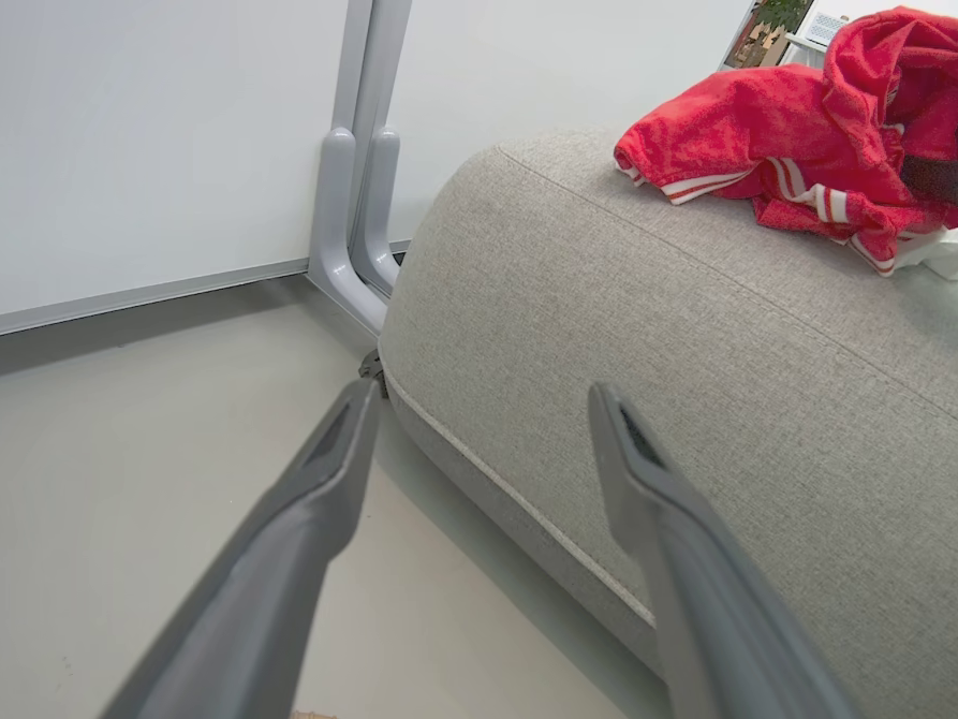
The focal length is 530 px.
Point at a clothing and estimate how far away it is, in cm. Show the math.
Pixel: (790, 137)
Edge pixels: (794, 64), (870, 263)
Size in the image = √((870 − 794)² + (263 − 64)²) = 213 px
Real size ≈ 12.2 cm
Distance = focal length × real size ÷ size in the image = 530 × 12.2 ÷ 213 = 30.4 cm
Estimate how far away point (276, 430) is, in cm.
52.2
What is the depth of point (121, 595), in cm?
36.5
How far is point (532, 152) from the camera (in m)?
0.370
